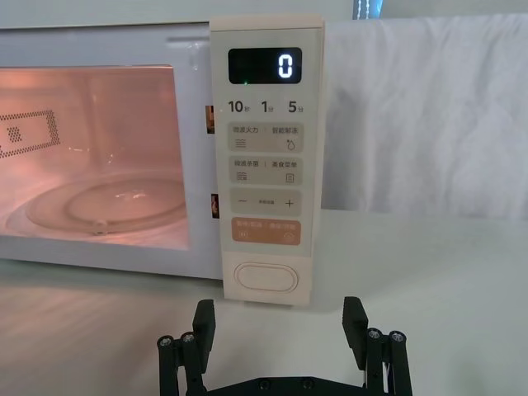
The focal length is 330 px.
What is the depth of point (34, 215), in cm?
40.2
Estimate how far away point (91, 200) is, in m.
0.45
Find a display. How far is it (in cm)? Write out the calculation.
Location: (265, 66)
Edges: (228, 66), (301, 65)
Apparent size = sqrt((301 - 228)**2 + (66 - 65)**2) = 73 px
True size ~ 5.3 cm
Depth = focal length * true size / apparent size = 330 * 5.3 / 73 = 24.0 cm
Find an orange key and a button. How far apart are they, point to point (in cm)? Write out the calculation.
Orange key: pixel (265, 231), depth ~ 27.5 cm
Button: pixel (265, 279), depth ~ 29.2 cm
Gap across the image ~ 4.5 cm
Depth gap = 29.2 - 27.5 = 1.7 cm
Distance = sqrt(gap across the image**2 + depth gap**2) = sqrt(4.5**2 + 1.7**2) = 4.8 cm
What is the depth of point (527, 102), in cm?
51.9
